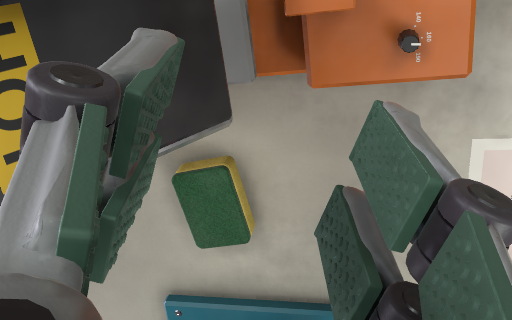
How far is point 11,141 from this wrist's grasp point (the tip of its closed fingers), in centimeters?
11.5

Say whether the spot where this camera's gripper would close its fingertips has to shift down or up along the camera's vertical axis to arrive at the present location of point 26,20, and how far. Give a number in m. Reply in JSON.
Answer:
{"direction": "up", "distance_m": 0.057}

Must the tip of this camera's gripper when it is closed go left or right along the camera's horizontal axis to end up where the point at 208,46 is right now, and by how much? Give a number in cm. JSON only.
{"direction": "left", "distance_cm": 2.5}

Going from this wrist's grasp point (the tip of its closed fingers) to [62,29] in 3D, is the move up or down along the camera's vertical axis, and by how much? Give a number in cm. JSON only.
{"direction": "up", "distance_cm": 5.7}

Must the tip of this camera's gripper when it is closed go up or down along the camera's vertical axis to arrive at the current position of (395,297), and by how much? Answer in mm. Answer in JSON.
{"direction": "down", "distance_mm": 28}

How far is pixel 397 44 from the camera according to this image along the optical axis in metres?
0.338

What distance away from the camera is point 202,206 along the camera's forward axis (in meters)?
0.499

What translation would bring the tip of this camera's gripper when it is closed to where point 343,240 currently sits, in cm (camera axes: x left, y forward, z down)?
(-2.5, 0.3, 2.0)

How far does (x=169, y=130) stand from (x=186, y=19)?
56 millimetres

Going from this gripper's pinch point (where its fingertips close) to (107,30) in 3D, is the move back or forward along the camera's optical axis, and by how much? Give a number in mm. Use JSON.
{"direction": "forward", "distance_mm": 76}

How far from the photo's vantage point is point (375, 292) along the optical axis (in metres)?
0.111

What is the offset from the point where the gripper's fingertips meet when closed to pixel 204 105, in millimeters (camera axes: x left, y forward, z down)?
(27, 121, -32)

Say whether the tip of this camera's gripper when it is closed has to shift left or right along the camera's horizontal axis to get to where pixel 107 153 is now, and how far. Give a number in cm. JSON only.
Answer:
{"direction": "left", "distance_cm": 2.8}

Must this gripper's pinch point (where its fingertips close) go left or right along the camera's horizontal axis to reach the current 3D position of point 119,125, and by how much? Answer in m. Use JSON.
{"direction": "left", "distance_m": 0.027}

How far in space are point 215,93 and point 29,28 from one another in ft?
0.321

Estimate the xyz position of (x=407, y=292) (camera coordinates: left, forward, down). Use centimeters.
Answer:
(-3.5, 10.8, 3.1)

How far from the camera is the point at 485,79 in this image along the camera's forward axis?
41.8 cm

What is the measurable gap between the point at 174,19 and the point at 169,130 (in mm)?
55

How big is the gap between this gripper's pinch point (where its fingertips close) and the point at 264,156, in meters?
0.366

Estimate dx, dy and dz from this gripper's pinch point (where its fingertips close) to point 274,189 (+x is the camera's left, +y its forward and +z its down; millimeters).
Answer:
(-20, 381, 29)
